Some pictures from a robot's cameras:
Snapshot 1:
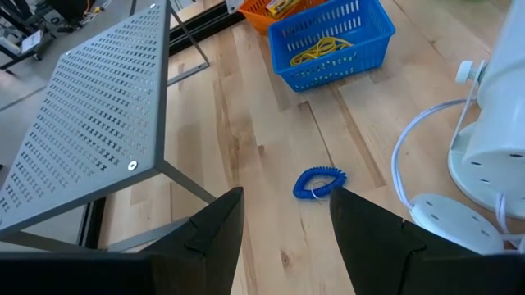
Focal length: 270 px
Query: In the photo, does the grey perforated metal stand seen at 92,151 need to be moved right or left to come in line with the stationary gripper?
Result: Right
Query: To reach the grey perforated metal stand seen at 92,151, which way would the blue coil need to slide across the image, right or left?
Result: Left
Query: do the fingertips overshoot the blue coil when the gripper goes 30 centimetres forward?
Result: Yes
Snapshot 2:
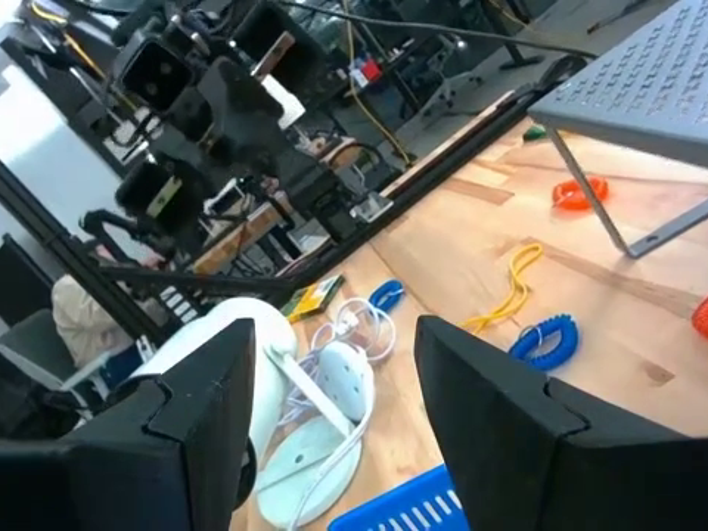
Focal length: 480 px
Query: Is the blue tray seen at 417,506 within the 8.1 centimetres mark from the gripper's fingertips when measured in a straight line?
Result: No
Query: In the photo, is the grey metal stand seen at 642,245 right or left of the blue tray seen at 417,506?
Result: Right
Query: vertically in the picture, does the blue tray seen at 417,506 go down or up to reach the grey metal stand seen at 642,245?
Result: Up
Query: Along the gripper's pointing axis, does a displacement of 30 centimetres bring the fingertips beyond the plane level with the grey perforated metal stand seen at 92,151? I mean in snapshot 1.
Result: Yes
